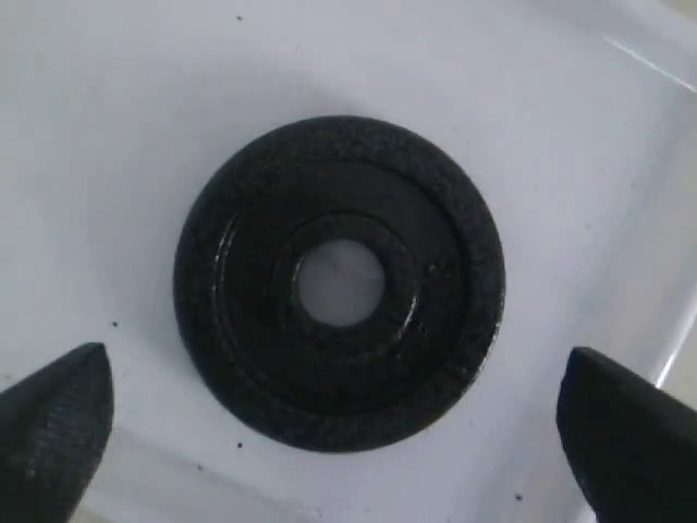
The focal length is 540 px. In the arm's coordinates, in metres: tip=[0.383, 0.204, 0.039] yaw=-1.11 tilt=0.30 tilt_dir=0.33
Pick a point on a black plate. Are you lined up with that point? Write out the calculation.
Black plate: at (339, 281)
Where the gripper would land: (337, 343)
Error right in the image ≈ 0.000 m
Error up in the image ≈ 0.017 m
Image right, in the arm's axes = (cos(yaw), sin(yaw)) = (cos(-1.11), sin(-1.11)) = (0.445, -0.896)
Image up, in the arm's axes = (-sin(yaw), cos(yaw)) = (0.896, 0.445)
Move = error right × image right + error up × image up = 0.000 × (0.445, -0.896) + 0.017 × (0.896, 0.445) = (0.015, 0.008) m
Target = tip + move = (0.383, 0.204) + (0.015, 0.008) = (0.398, 0.212) m
Length of the move = √(0.015² + 0.008²) = 0.017 m
Lined up (within 0.02 m)? 0.017 < 0.02, so yes
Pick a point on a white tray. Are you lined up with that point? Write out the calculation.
White tray: at (131, 98)
Where the gripper would land: (337, 343)
Error right in the image ≈ -0.061 m
Error up in the image ≈ 0.069 m
Image right, in the arm's axes = (cos(yaw), sin(yaw)) = (cos(-1.11), sin(-1.11)) = (0.445, -0.896)
Image up, in the arm's axes = (-sin(yaw), cos(yaw)) = (0.896, 0.445)
Move = error right × image right + error up × image up = -0.061 × (0.445, -0.896) + 0.069 × (0.896, 0.445) = (0.035, 0.085) m
Target = tip + move = (0.383, 0.204) + (0.035, 0.085) = (0.418, 0.289) m
Length of the move = √(0.035² + 0.085²) = 0.092 m
Lined up (within 0.02 m)? 0.092 ≥ 0.02, so no
